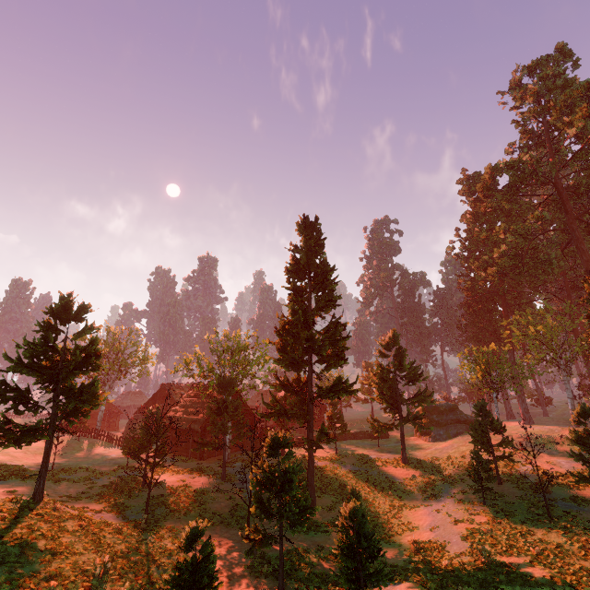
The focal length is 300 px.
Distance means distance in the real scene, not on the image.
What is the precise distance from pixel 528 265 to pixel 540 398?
25288mm

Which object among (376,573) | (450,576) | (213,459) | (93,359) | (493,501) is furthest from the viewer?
(213,459)

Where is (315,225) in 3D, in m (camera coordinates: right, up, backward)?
(2.00, 6.71, -28.42)

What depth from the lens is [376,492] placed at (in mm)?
25609

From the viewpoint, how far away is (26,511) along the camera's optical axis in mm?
14719

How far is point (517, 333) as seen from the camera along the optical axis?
4084cm

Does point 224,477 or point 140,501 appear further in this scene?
point 224,477

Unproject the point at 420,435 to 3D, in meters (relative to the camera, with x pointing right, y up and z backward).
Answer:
(17.77, -19.85, -41.66)

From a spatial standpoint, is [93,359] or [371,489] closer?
[93,359]

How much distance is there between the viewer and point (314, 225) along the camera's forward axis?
28.2 m

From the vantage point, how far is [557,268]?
43.2 meters

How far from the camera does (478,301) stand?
53406 millimetres

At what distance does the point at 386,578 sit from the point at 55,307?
2120 cm

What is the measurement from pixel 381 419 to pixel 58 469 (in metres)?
49.8

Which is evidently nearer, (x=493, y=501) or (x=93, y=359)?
(x=93, y=359)

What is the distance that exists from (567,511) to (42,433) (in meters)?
30.9

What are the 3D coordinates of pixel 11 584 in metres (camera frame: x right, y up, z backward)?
(-9.26, -9.47, -9.63)

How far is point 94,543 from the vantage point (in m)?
13.4

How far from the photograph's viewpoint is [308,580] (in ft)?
44.2

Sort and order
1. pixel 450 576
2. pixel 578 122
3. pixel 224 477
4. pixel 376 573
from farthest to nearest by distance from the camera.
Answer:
pixel 578 122
pixel 224 477
pixel 450 576
pixel 376 573

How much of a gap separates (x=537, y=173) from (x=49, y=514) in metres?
57.9

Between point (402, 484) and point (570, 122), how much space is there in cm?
4945

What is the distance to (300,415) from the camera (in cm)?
2445
